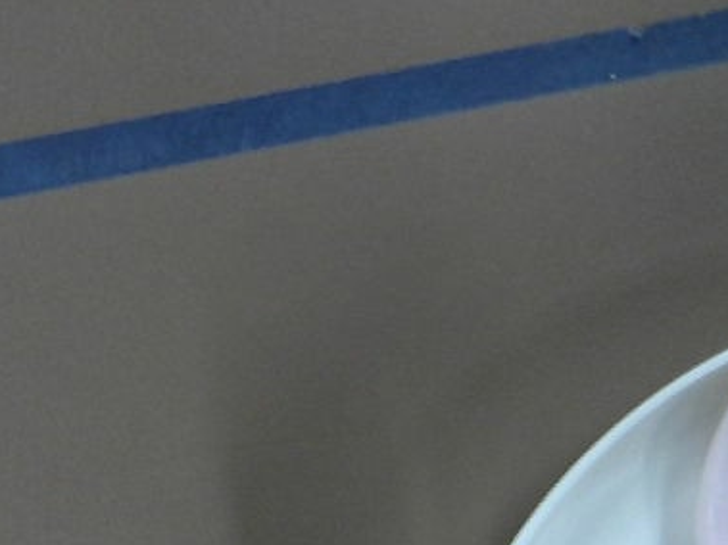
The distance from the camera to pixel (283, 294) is 0.166 meters.
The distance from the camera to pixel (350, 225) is 0.167 meters.
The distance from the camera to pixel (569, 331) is 0.170 meters.
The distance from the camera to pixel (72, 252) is 0.163 meters.
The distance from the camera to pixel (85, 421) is 0.162 meters.
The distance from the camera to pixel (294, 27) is 0.168 meters.
